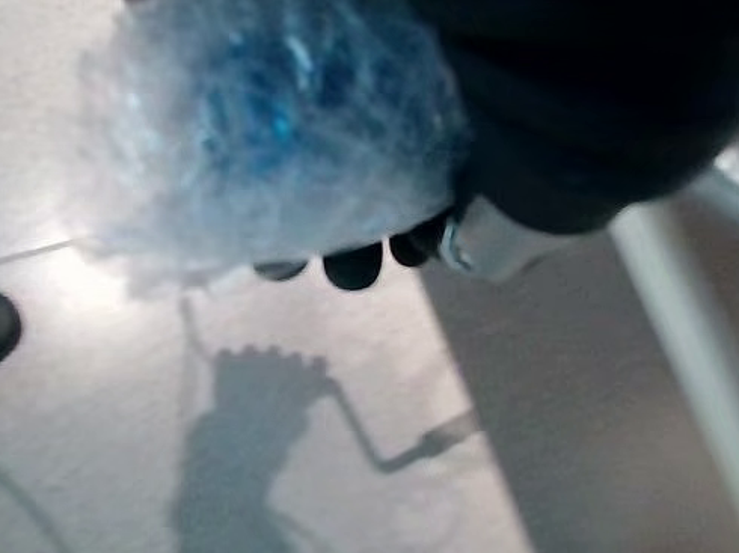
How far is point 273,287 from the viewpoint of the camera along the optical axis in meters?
0.471

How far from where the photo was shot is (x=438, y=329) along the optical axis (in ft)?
1.771

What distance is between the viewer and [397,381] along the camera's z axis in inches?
19.74

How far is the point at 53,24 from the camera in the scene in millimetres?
461

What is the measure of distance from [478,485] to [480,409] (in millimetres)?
80

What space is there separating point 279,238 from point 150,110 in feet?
0.094

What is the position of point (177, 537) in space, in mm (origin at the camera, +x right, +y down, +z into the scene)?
(-161, 218, 381)

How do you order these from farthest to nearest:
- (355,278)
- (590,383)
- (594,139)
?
1. (590,383)
2. (355,278)
3. (594,139)

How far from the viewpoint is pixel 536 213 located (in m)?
0.085

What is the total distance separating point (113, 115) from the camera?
7.5 centimetres

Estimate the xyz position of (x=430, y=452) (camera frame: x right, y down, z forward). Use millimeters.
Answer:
(63, 185, 497)

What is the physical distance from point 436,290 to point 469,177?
0.469m

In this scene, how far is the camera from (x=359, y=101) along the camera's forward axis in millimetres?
77

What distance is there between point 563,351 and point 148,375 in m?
0.484

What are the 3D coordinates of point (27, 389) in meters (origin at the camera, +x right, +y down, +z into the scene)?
(-0.279, 0.092, 0.367)

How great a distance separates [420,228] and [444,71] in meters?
0.057

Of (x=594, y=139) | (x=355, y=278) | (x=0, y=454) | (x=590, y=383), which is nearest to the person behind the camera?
(x=594, y=139)

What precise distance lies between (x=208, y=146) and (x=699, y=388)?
0.468m

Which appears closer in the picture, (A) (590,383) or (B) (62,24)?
(B) (62,24)

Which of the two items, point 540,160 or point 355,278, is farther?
point 355,278

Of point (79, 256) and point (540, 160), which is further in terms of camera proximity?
point (79, 256)

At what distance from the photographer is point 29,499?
0.347 m

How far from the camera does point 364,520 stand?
0.450m
